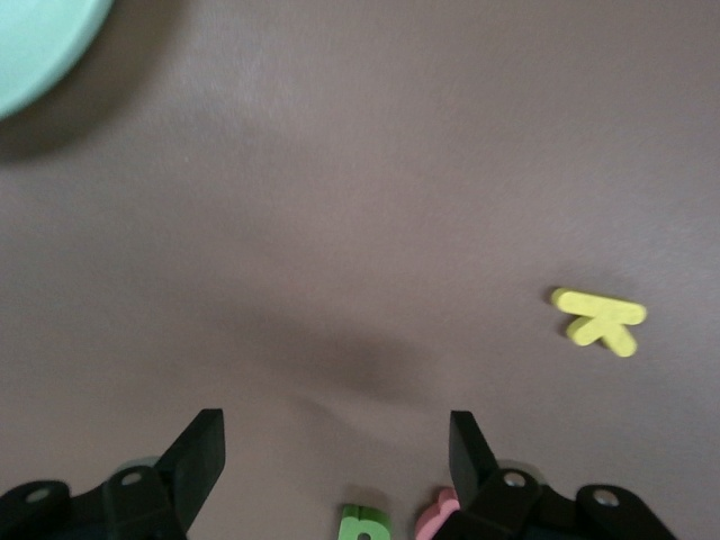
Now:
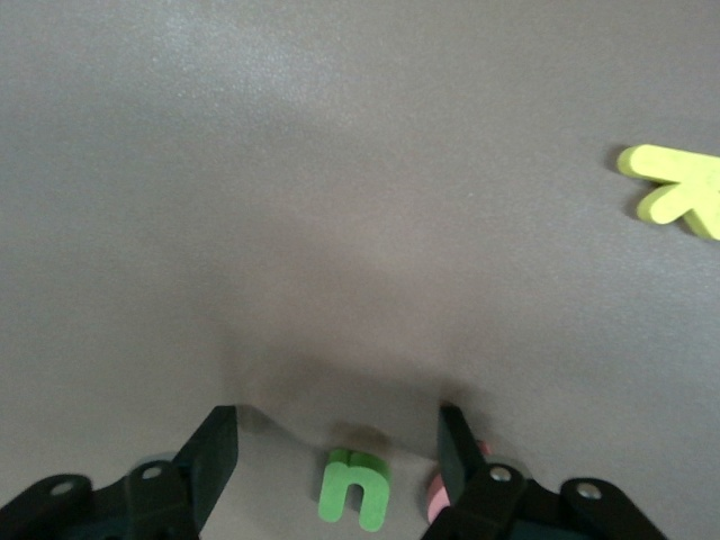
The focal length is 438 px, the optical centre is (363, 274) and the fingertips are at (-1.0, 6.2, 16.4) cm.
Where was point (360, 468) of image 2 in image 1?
[368, 521]
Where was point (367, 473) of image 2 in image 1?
[373, 524]
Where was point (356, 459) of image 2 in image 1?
[364, 513]
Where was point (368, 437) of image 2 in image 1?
[373, 496]
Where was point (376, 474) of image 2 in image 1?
[380, 525]
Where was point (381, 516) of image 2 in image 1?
out of view
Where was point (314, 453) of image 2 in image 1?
[332, 509]
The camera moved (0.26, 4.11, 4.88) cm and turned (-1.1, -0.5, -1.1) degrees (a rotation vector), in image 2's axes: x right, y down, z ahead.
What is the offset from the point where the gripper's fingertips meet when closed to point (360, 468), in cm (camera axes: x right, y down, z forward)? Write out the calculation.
Same point in image 1: (368, 521)
Lens distortion: small
Corrected for the turn = (368, 521) rotated by (1.1, 0.5, 1.1) degrees = (367, 510)
Parallax in y = 510 - 468 = 42 px
Pixels from centre = 510 - 274 = 236 px
Depth = (focal length * move down - pixels from centre * move ahead) / parallax = (438 * 4.11 - 236 * 4.88) / 42 = (1800.18 - 1151.68) / 42 = 648.5 / 42 = 15.4 cm
Right of the camera = (x - centre x) * depth / focal length = (360 - 363) * 15.4 / 438 = -0.1 cm
Down from the camera = (y - centre y) * depth / focal length = (468 - 274) * 15.4 / 438 = 6.8 cm
Offset = (right, down, depth) - fingertips = (-0.1, 6.8, 15.4) - (-1.0, 6.2, 16.4) = (0.9, 0.6, -1.0) cm
Between the fingers? yes
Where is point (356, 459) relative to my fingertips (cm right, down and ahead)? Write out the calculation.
Same point in image 1: (364, 513)
Lens distortion: small
Corrected for the turn = (364, 513) rotated by (1.1, 0.5, 1.1) degrees = (363, 502)
Parallax in y = 502 - 459 = 43 px
Pixels from centre = 502 - 274 = 228 px
Depth = (focal length * move down - pixels from centre * move ahead) / parallax = (438 * 4.11 - 228 * 4.88) / 43 = (1800.18 - 1112.64) / 43 = 687.54 / 43 = 16.0 cm
Right of the camera = (x - centre x) * depth / focal length = (356 - 363) * 16.0 / 438 = -0.3 cm
Down from the camera = (y - centre y) * depth / focal length = (459 - 274) * 16.0 / 438 = 6.8 cm
Offset = (right, down, depth) - fingertips = (-0.3, 6.8, 16.0) - (-1.0, 6.2, 16.4) = (0.7, 0.6, -0.4) cm
Between the fingers? yes
